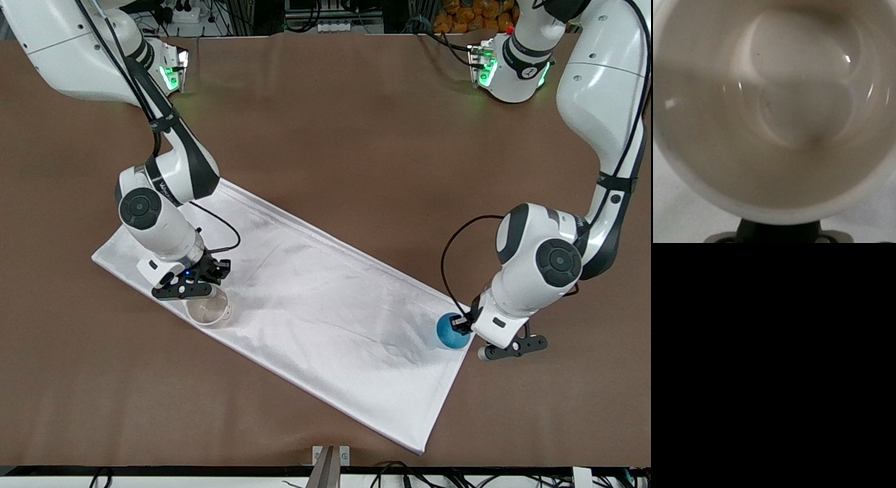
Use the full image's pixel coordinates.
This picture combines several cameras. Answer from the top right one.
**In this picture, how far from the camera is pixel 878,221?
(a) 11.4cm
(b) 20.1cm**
b

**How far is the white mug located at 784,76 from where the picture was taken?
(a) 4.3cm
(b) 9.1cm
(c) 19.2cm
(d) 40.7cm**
c

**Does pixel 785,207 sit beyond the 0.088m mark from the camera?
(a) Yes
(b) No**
a

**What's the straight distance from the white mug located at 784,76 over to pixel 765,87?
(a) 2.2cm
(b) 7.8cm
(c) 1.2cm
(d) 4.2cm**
c

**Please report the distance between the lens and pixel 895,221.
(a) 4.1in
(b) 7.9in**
b

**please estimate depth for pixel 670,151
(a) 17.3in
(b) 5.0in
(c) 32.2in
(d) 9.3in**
b

